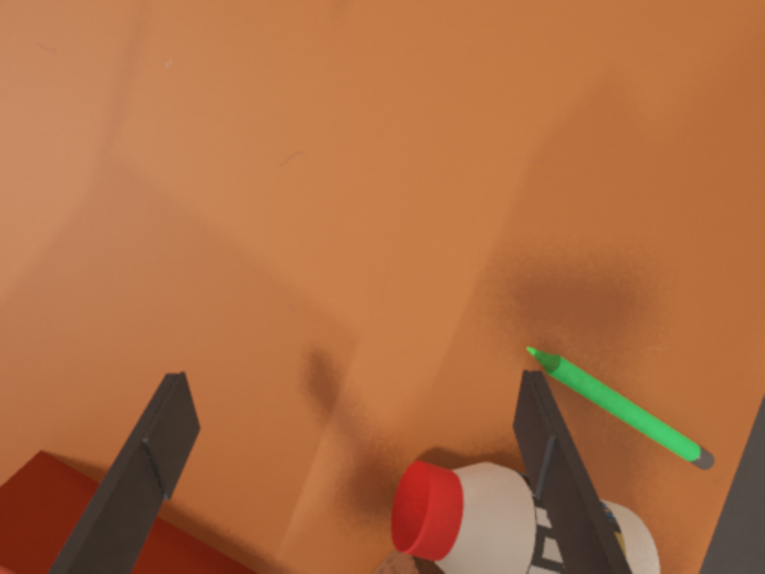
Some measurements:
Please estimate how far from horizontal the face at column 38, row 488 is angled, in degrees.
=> 90
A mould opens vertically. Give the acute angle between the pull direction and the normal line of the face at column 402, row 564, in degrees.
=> 90
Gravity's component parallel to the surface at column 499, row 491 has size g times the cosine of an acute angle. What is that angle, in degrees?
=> 23
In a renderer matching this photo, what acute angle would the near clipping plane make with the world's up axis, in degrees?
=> 77
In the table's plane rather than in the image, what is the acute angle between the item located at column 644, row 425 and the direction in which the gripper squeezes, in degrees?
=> 33
